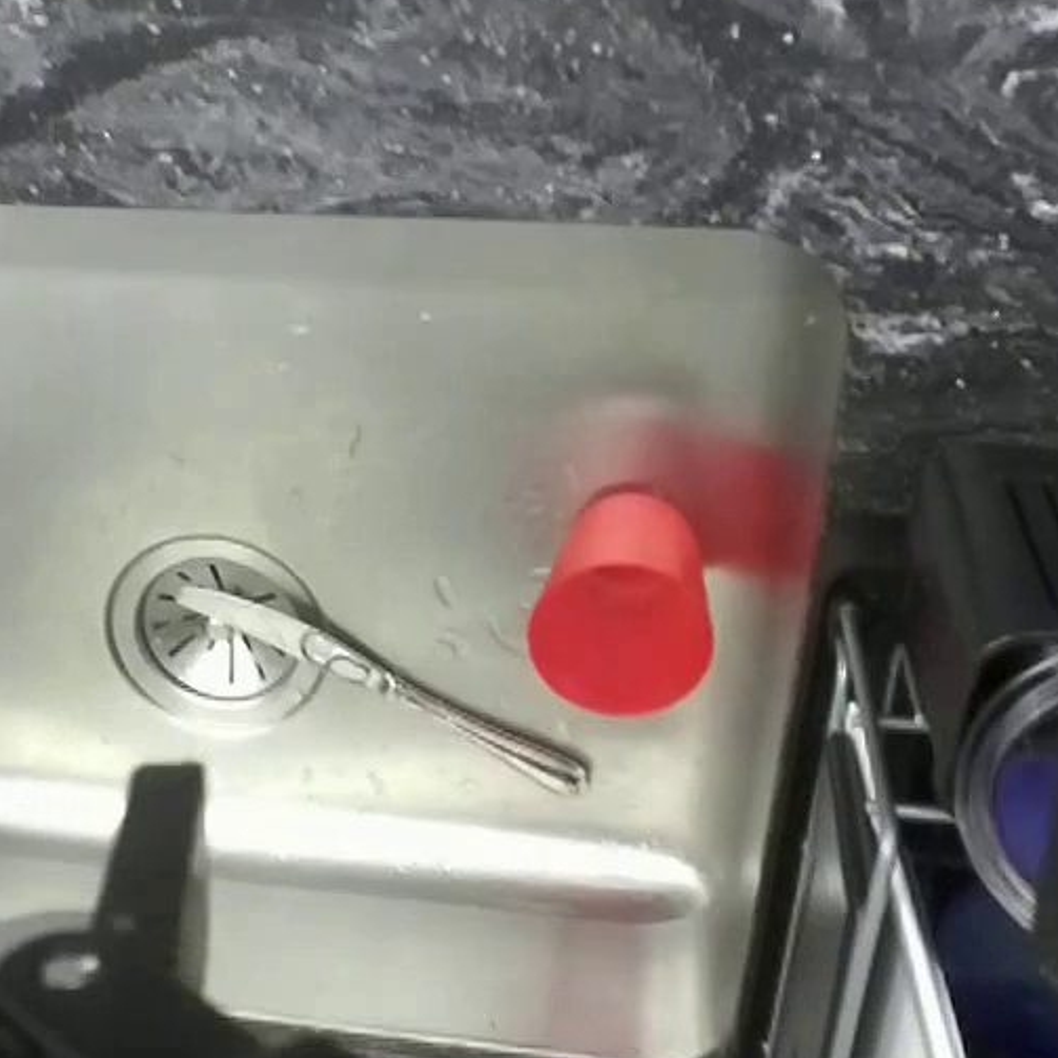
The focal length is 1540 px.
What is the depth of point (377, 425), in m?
0.71
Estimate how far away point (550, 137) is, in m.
0.48
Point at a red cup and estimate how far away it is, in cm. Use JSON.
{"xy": [625, 619], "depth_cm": 63.1}
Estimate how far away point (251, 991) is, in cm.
74.1
